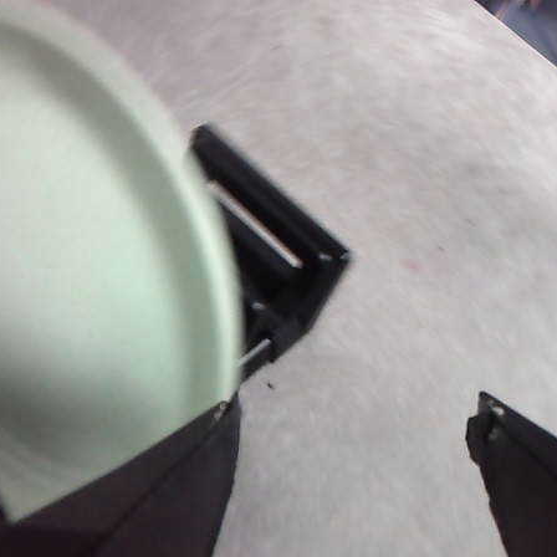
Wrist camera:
forward gap from the jaw tips along the gripper's axis to the green plate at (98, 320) = 0.085 meters
the green plate left/right of gripper = left
